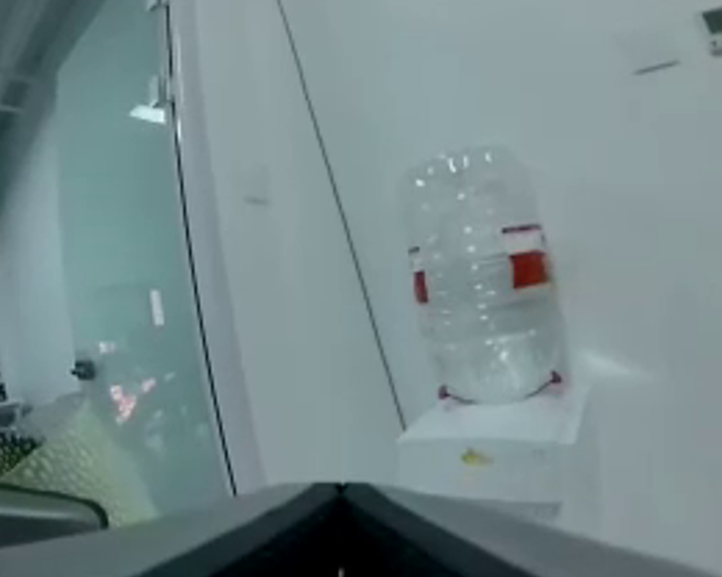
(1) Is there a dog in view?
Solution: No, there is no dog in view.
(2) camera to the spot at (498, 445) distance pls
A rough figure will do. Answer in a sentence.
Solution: I'd estimate 0.61 metres.
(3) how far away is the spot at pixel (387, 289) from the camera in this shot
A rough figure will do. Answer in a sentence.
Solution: The depth is 1.02 metres.
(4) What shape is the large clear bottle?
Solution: It is roughly cylindrical.
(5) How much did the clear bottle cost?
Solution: Can't tell from the photo.
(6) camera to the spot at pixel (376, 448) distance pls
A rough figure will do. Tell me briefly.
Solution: 1.07 metres, roughly.
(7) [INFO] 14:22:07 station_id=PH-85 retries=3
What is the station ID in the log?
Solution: It's PH-85.
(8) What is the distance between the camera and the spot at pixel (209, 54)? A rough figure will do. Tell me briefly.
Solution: Roughly 1.09 metres from the viewpoint.
